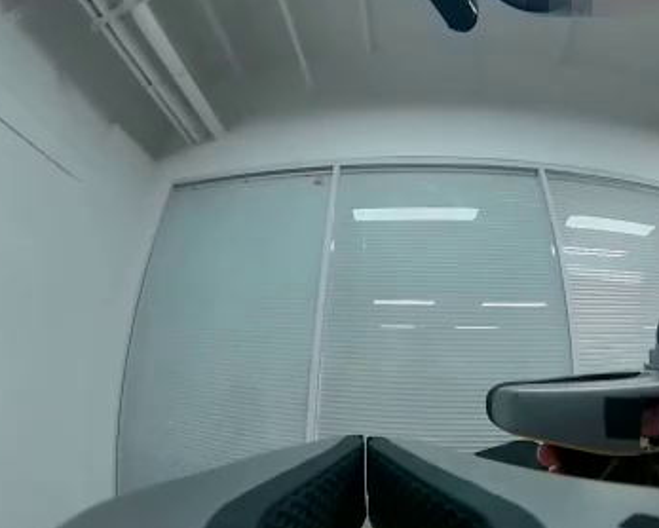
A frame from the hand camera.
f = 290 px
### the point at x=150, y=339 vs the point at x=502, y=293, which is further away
Ranking the point at x=150, y=339 and the point at x=502, y=293 by depth, the farther comes out as the point at x=150, y=339.

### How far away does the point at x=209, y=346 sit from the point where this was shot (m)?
In camera coordinates, the point at x=209, y=346 has a depth of 1.28 metres.

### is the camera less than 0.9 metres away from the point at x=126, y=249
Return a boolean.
False

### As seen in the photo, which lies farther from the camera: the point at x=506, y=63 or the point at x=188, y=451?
Looking at the point at x=506, y=63 and the point at x=188, y=451, the one further back is the point at x=506, y=63.

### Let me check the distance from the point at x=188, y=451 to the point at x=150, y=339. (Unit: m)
Measured in 3D, the distance from the point at x=188, y=451 to the point at x=150, y=339 is 0.61 metres.

